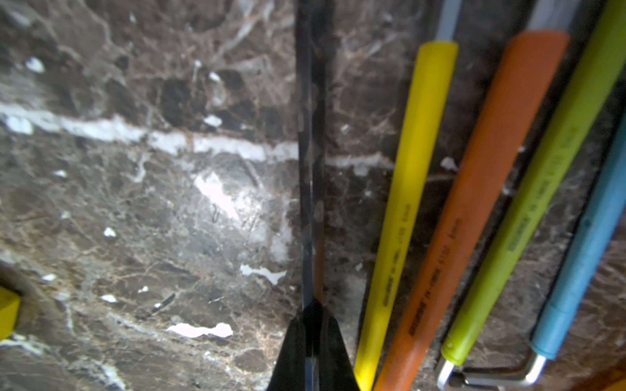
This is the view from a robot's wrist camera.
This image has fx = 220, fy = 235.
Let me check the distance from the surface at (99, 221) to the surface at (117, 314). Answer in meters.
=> 0.047
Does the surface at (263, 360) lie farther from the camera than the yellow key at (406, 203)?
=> Yes
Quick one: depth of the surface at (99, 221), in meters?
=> 0.085
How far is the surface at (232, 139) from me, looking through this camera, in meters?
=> 0.070
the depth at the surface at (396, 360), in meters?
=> 0.084
